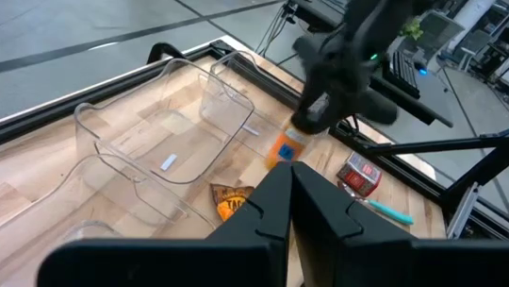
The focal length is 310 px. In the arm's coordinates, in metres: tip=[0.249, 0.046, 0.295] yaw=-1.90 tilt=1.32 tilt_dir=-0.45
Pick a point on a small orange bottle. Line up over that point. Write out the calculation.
Small orange bottle: pixel (293, 140)
Going straight down, the gripper lands: below the image
Offset right in the image ≈ 0.119 m
Offset up in the image ≈ 0.277 m
Image right, in the arm's axes = (cos(yaw), sin(yaw)) = (cos(-1.90), sin(-1.90)) = (-0.323, -0.946)
Image up, in the arm's axes = (-sin(yaw), cos(yaw)) = (0.946, -0.323)
Move = offset right × image right + offset up × image up = 0.119 × (-0.323, -0.946) + 0.277 × (0.946, -0.323) = (0.224, -0.202) m
Target = tip + move = (0.249, 0.046) + (0.224, -0.202) = (0.473, -0.156) m
Length of the move = √(0.224² + (-0.202)²) = 0.302 m
Lined up already (within 0.02 m)? 0.302 ≥ 0.02, so no
